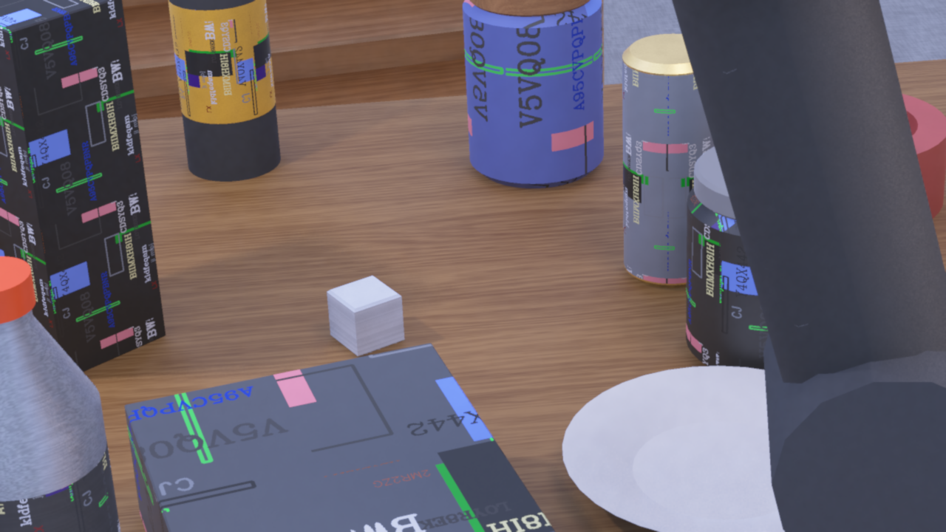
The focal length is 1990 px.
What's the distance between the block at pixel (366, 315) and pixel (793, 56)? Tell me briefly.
Roughly 17.6 in in a straight line.
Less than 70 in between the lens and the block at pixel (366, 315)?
yes
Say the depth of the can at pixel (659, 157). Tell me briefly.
Maybe 42.1 in.
